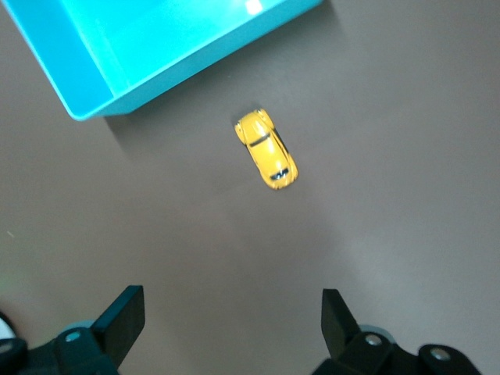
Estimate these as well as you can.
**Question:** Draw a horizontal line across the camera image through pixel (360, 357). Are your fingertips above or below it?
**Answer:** Above

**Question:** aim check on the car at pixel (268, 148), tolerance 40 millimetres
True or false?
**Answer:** False

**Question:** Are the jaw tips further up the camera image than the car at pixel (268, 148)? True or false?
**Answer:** False

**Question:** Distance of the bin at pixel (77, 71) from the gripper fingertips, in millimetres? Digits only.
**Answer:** 352

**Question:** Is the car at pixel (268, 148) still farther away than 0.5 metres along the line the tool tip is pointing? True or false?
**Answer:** False

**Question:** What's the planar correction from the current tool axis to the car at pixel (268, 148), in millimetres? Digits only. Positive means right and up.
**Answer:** 30, 97

